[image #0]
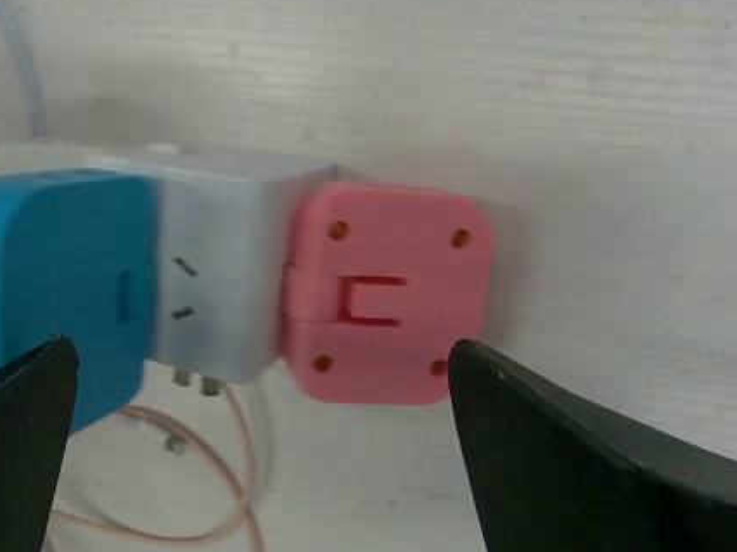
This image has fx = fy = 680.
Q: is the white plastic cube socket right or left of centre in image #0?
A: left
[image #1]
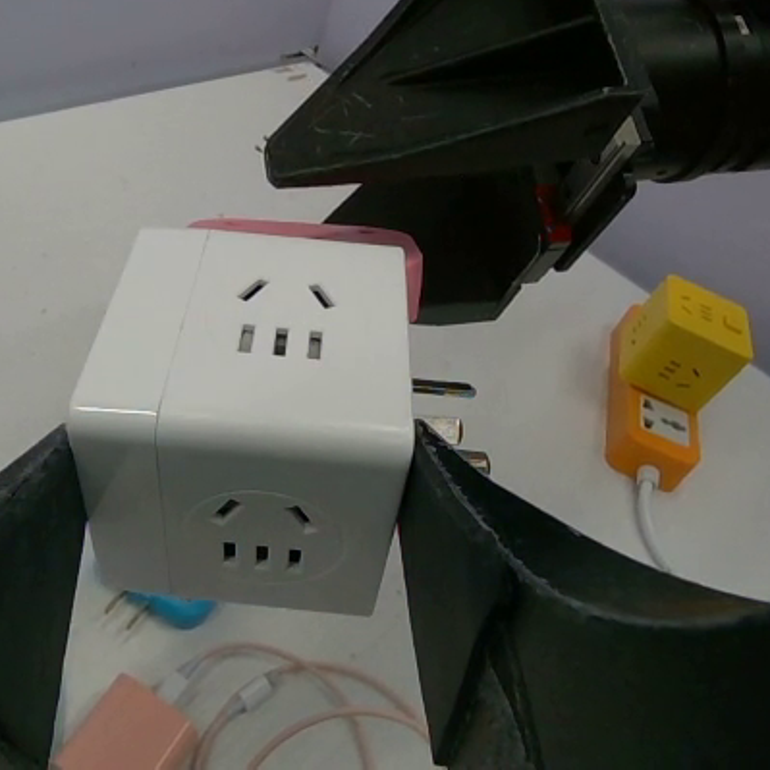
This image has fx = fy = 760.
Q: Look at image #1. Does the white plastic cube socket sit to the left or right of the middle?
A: left
